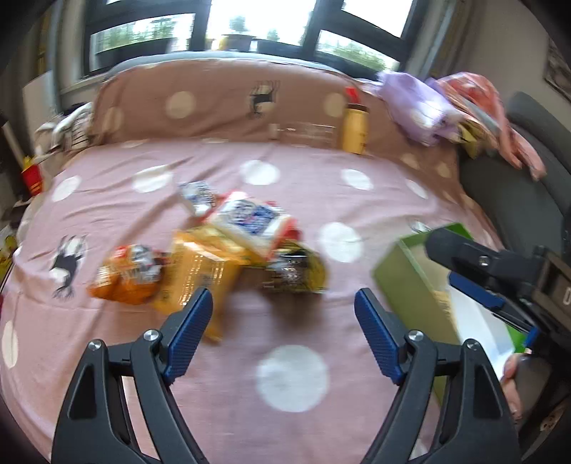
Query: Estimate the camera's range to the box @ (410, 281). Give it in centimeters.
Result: Depth: 21.5 centimeters.
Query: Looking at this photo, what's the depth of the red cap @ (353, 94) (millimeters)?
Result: 478 millimeters, roughly.
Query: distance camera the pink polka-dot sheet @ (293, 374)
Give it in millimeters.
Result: Close to 179 millimeters.
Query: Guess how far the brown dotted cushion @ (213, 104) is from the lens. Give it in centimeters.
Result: It's about 43.9 centimeters away.
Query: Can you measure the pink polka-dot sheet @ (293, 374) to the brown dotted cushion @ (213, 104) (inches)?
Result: About 21.5 inches, straight-line.
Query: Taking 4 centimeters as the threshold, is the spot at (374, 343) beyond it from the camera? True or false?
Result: true
